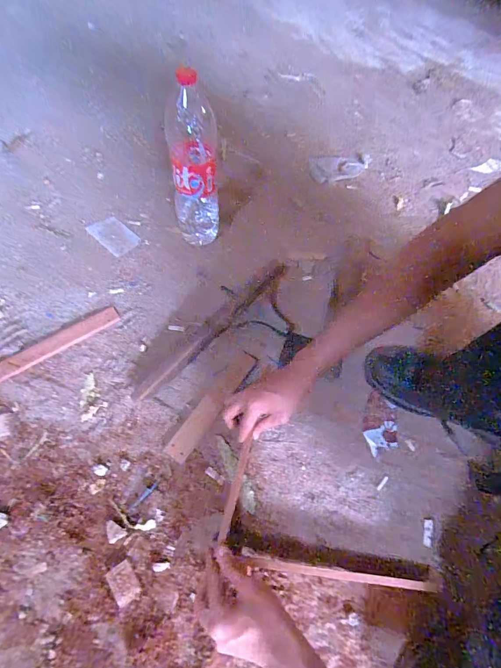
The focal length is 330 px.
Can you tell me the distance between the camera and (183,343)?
611 mm

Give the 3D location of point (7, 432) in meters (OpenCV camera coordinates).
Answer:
(-0.393, 0.159, 0.539)

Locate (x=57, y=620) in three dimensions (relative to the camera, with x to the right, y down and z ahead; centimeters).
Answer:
(-24.9, 37.0, 43.0)

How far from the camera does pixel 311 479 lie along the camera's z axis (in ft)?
1.683

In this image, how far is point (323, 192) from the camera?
485mm

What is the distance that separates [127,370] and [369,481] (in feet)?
1.454

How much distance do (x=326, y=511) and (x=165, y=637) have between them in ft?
0.854

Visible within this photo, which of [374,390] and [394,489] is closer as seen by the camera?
[394,489]

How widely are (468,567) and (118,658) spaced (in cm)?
46.0

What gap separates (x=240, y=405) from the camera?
50.5 cm

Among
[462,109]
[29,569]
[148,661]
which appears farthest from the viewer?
[29,569]

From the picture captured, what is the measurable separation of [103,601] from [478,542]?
50.6cm

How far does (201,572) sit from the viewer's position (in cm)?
45.5

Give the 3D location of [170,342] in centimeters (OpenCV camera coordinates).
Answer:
(-14.9, 1.7, 61.9)

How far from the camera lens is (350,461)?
527 millimetres

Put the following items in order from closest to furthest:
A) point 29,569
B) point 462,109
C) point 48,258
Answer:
point 462,109, point 29,569, point 48,258

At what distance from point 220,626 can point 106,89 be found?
978mm

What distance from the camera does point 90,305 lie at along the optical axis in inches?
26.55

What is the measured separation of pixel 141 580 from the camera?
448 mm

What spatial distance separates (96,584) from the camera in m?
0.443

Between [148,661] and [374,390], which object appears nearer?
[148,661]

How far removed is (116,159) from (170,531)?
0.897 metres
